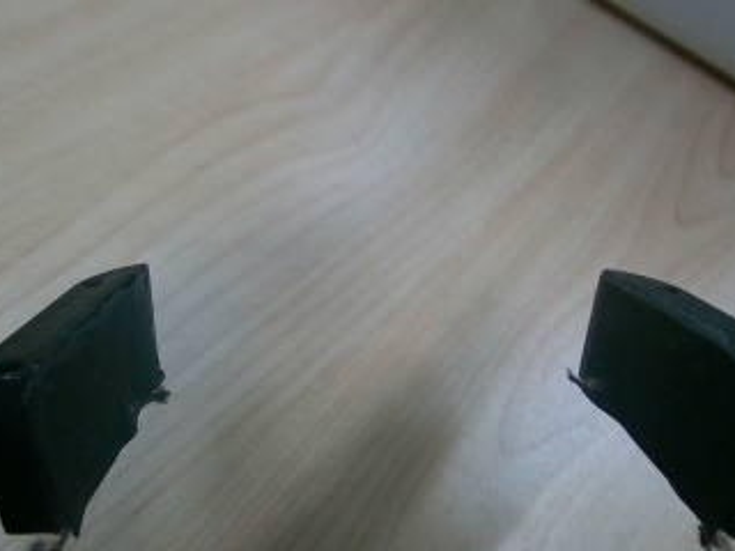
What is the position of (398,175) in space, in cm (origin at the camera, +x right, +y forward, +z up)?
(1.0, 16.2, 3.2)

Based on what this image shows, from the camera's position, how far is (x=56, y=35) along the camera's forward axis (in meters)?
0.169

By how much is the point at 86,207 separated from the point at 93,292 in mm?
79

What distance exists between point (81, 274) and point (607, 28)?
213 mm

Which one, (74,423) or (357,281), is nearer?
(74,423)

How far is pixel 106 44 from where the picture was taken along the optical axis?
170 mm

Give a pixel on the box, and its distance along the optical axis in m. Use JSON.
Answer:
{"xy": [733, 35], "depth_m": 0.183}

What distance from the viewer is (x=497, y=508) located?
12.4cm

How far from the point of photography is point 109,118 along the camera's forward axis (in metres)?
0.157

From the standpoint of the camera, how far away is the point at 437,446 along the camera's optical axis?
0.420 feet

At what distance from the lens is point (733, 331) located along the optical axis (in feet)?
0.242

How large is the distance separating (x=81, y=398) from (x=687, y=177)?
0.192 meters

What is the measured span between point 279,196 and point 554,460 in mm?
106

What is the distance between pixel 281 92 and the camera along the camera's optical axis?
0.170 metres

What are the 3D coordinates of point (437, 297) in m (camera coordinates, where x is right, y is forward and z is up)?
(0.020, 0.145, -0.006)

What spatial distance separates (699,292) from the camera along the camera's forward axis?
0.158 metres

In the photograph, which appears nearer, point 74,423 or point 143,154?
point 74,423
